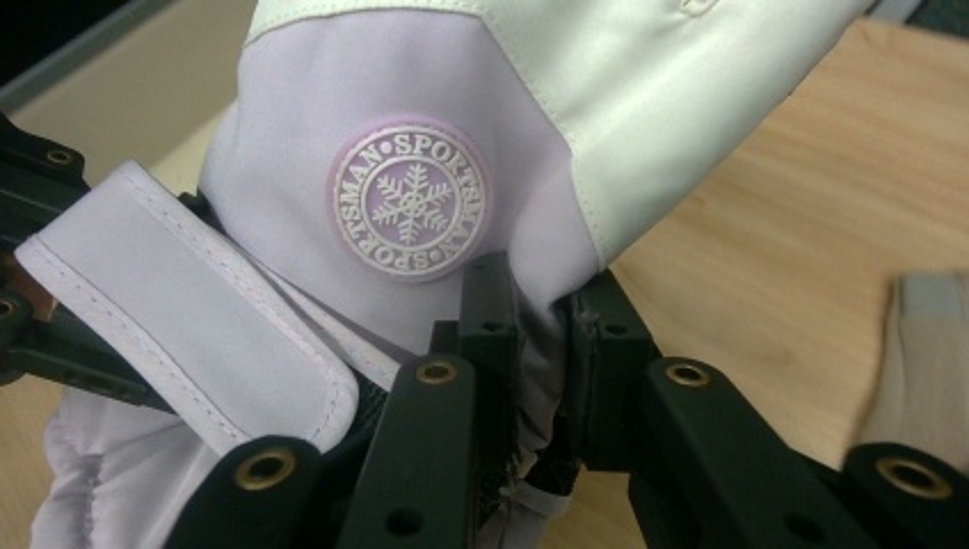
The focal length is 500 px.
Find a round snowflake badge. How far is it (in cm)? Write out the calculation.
Pixel: (407, 177)
Edges: (410, 124), (410, 277)
Span in pixels = 277 - 124 = 153 px
True span ≈ 2.6 cm
Distance from the camera = focal length * true span / span in pixels = 500 * 2.6 / 153 = 8.5 cm
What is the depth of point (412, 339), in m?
0.091
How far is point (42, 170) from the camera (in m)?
0.106
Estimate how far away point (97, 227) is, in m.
0.086
